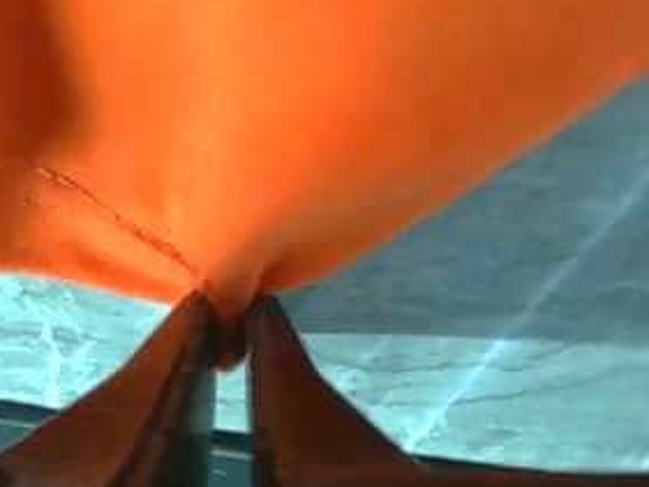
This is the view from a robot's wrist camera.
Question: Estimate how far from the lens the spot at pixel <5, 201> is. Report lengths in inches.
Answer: 4.7 in

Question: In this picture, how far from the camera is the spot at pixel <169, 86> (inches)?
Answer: 4.3 in

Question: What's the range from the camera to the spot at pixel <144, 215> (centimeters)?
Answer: 12.7 cm

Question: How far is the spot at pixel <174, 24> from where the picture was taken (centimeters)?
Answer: 10.3 cm

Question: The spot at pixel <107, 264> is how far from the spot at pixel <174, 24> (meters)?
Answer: 0.045 m

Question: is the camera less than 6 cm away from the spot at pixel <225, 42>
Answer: no

